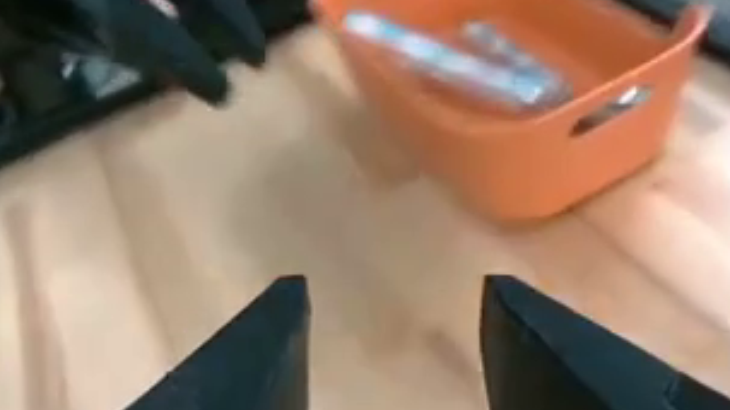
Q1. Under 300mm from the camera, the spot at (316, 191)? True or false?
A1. false

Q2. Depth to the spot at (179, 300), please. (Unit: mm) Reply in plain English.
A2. As far as I can tell, the spot at (179, 300) is 423mm from the camera.

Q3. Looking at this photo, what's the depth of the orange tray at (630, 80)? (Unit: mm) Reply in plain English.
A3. Along the camera's viewing axis, the orange tray at (630, 80) is 353mm out.

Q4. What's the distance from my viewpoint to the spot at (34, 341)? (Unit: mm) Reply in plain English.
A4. Looking through the camera, the spot at (34, 341) is about 424mm away.

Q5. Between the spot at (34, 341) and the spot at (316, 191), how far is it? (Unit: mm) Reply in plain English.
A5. Measured point to point, the spot at (316, 191) and the spot at (34, 341) are 177mm apart.

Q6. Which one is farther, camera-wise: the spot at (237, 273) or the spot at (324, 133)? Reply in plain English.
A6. Of the two, the spot at (237, 273) and the spot at (324, 133), the farther is the spot at (324, 133).

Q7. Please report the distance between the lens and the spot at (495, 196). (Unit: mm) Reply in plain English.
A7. From the viewpoint of this photo, the spot at (495, 196) is 390mm away.

